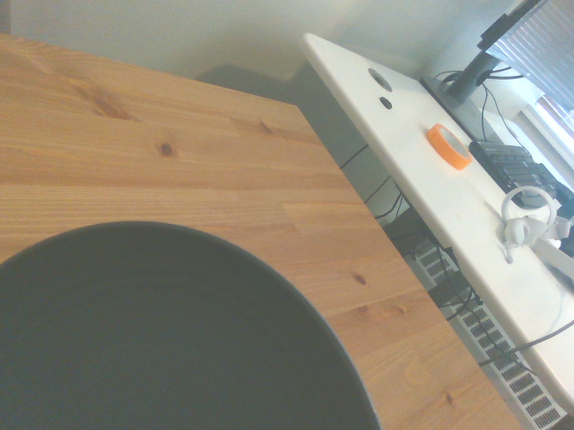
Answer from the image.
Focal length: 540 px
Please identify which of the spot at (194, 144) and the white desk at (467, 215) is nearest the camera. the spot at (194, 144)
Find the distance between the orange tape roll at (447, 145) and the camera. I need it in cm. 109.4 centimeters
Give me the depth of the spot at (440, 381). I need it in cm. 56.3 centimeters
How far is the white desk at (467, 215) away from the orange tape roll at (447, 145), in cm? 19.7 centimeters
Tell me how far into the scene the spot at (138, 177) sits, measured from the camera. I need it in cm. 45.8 centimeters
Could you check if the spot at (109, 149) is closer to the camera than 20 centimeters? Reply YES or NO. NO
